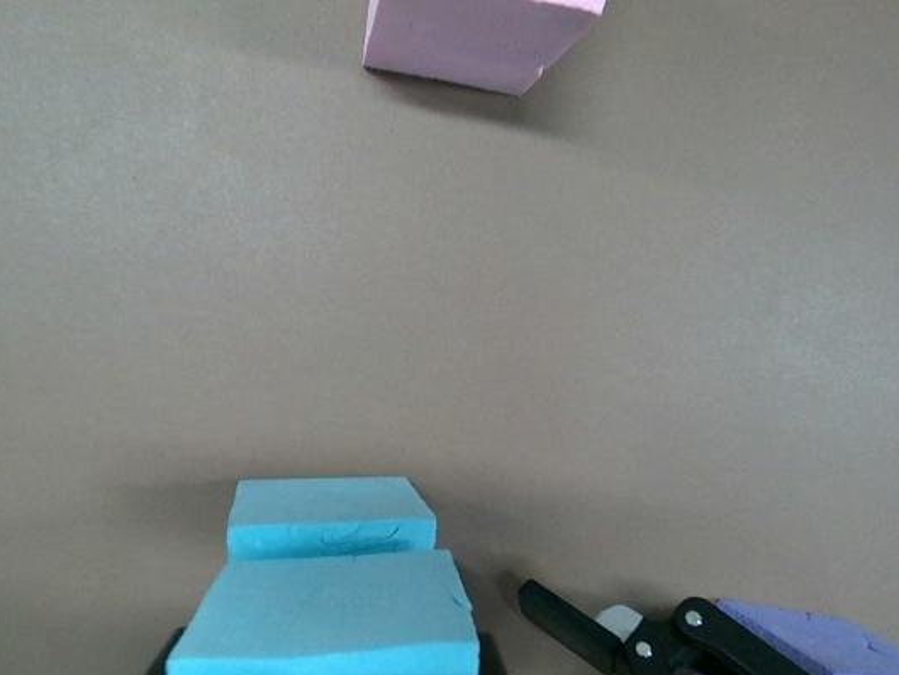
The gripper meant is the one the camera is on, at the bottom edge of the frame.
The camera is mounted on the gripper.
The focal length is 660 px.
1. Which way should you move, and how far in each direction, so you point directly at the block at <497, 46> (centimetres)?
4.8 cm to the right, 17.2 cm up
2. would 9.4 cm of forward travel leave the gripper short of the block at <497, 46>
no
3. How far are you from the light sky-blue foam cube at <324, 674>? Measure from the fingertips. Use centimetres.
4.0 cm
